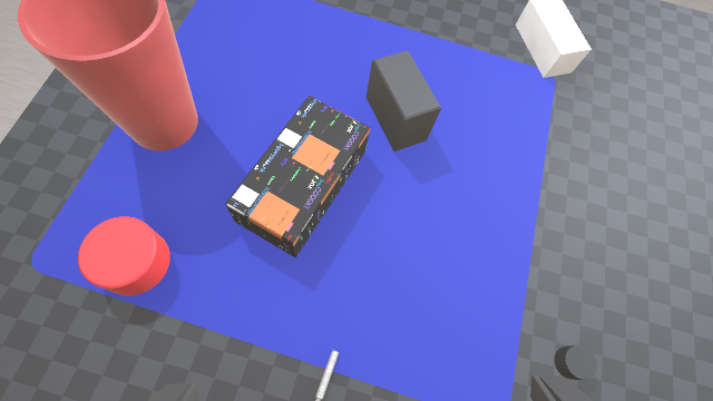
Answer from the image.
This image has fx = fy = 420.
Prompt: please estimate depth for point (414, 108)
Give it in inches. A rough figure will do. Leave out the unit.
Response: 11

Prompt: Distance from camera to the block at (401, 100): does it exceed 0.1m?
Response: yes

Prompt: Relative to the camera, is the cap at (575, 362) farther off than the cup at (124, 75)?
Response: yes

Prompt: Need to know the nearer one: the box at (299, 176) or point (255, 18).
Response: box at (299, 176)

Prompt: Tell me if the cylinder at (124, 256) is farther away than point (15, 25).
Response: no

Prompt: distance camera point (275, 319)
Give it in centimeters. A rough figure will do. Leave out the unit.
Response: 27

